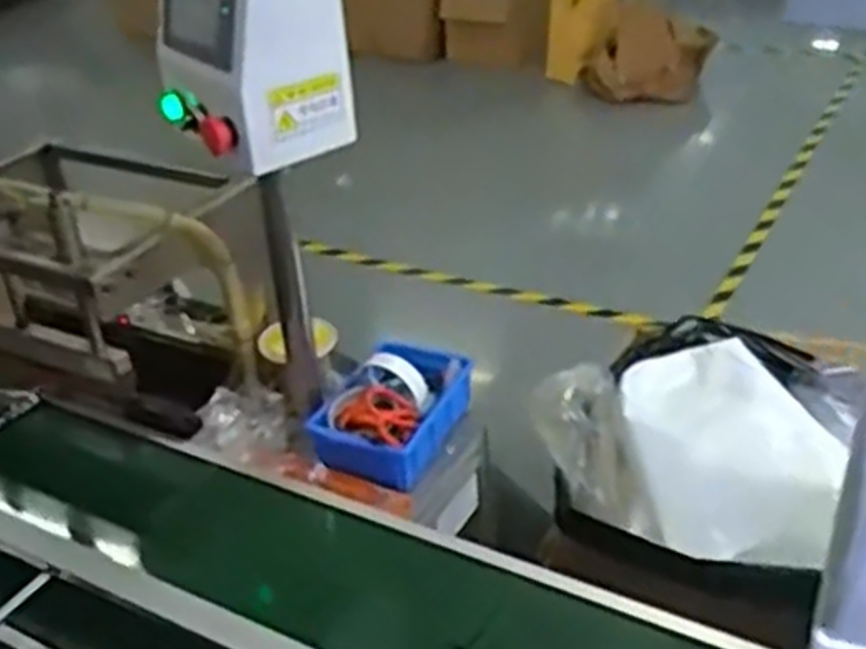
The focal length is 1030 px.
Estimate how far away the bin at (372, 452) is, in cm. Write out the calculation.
Edges: (436, 349), (346, 473)
Real size ≈ 18.5 cm
Size in pixels = √((436 - 346)² + (473 - 349)²) = 153 px
Depth = focal length × real size / size in pixels = 1030 × 18.5 / 153 = 124.5 cm
